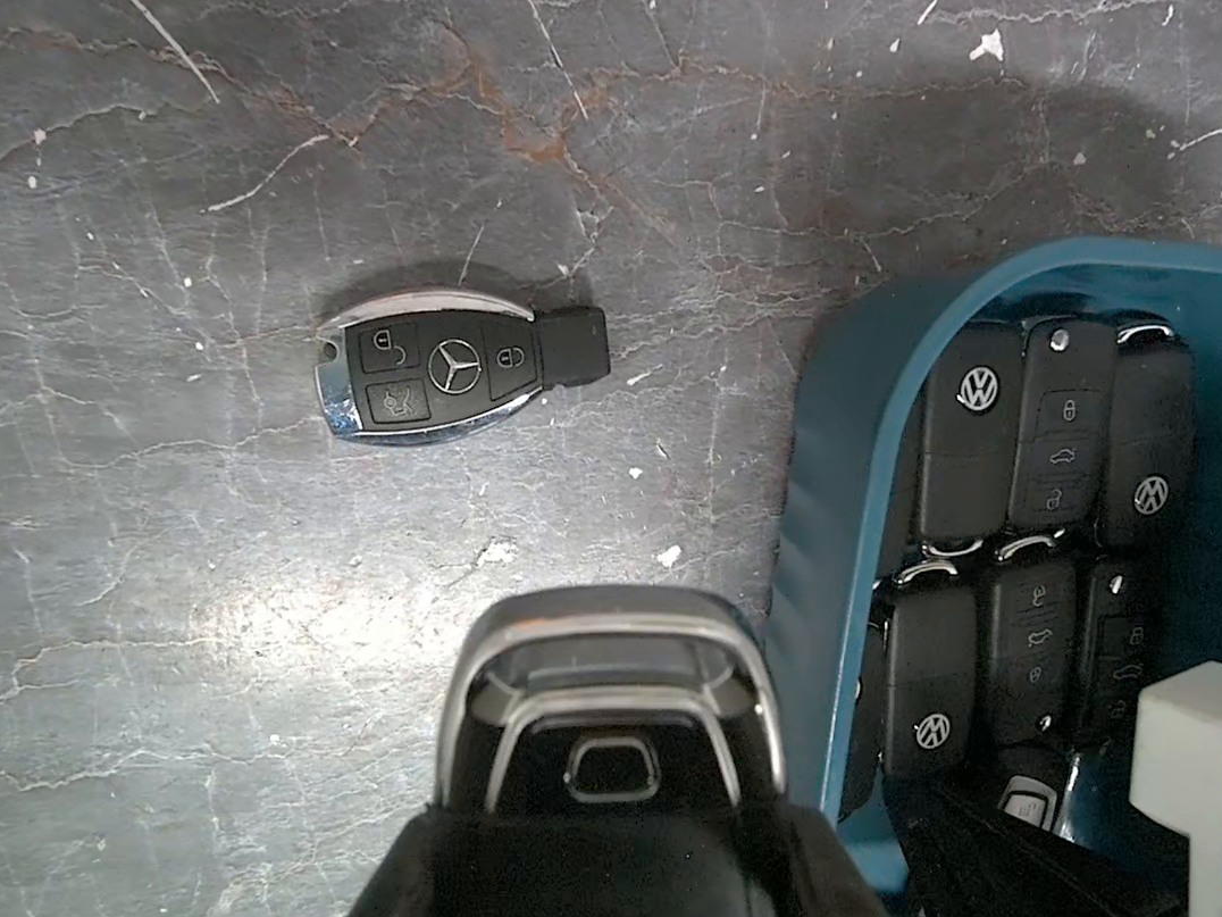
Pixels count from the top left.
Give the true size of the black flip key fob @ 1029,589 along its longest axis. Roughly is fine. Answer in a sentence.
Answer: It measures roughly 3 inches.
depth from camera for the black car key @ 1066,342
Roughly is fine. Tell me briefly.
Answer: 9 inches from the camera.
